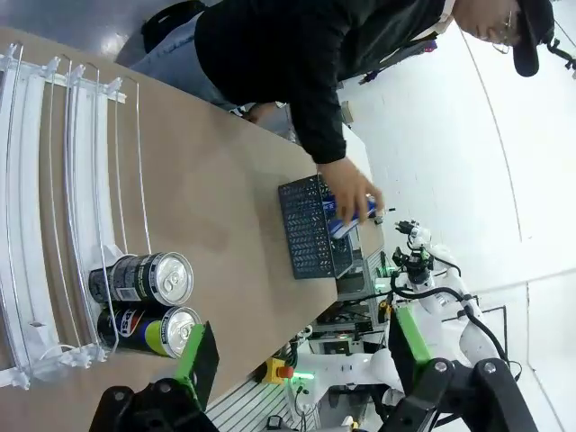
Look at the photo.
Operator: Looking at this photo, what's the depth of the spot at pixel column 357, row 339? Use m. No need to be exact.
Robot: It's 3.01 m away.
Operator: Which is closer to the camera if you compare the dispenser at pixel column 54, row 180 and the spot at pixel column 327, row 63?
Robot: Looks like the dispenser at pixel column 54, row 180.
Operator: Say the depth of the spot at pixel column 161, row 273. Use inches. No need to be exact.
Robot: Looks like 12 in.
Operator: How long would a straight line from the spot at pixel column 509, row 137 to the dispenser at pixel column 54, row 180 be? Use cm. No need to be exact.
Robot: About 448 cm.
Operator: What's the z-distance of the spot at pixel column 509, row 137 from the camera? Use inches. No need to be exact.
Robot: It's roughly 134 in from the lens.
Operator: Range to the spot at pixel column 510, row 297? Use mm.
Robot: Around 3450 mm.
